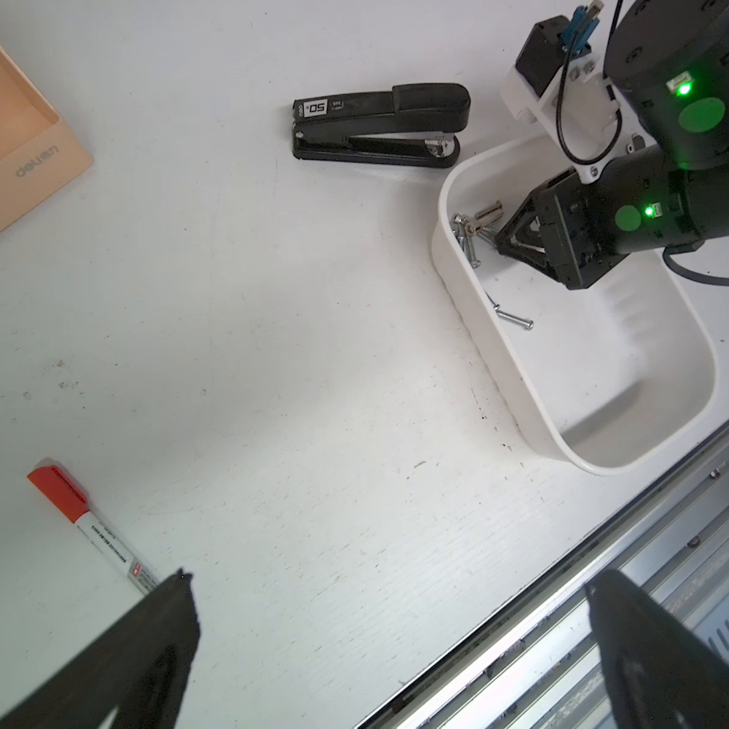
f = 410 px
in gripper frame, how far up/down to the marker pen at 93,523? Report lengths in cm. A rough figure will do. The up/down offset of the marker pen at 93,523 from the tool axis, in the gripper frame, is 12 cm down.
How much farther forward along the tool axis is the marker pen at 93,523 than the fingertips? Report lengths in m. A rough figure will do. 0.13 m along the approach axis.
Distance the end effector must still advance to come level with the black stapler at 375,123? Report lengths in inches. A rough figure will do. Around 13 in forward.
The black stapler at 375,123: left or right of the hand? Pretty sure it's left.
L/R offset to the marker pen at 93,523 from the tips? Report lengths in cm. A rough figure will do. Just about 20 cm to the left.
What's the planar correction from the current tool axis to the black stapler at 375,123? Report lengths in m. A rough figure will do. Move the gripper 0.02 m to the left and 0.10 m up.
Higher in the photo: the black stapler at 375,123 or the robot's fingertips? In the photo, the black stapler at 375,123 appears higher than the robot's fingertips.
